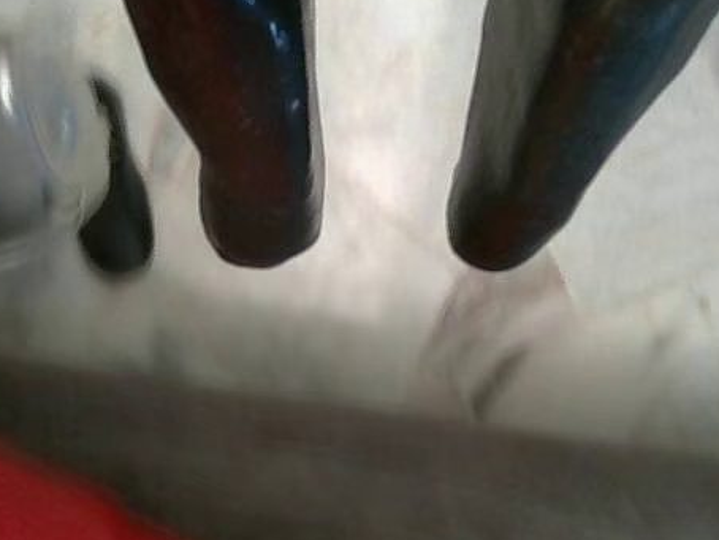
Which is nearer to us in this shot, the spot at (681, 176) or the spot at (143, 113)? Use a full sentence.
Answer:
Of the spot at (681, 176) and the spot at (143, 113), the lower depth value goes to the spot at (143, 113).
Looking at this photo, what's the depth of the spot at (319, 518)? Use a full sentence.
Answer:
Along the camera's viewing axis, the spot at (319, 518) is 264 mm out.
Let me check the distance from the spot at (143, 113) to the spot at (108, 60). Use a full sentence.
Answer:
From the spot at (143, 113) to the spot at (108, 60) it is 57 mm.
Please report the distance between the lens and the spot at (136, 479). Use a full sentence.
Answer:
Relative to the camera, the spot at (136, 479) sits at a depth of 251 mm.
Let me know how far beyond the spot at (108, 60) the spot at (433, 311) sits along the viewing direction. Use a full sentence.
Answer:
Behind the spot at (108, 60), at a greater camera distance, sits the spot at (433, 311), by 94 mm.
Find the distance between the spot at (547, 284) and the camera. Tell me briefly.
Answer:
The spot at (547, 284) sits 694 mm from the camera.
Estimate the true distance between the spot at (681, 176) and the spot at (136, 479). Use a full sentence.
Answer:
The spot at (681, 176) and the spot at (136, 479) are 686 mm apart.
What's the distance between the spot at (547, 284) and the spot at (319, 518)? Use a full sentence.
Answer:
The straight-line distance between the spot at (547, 284) and the spot at (319, 518) is 493 mm.
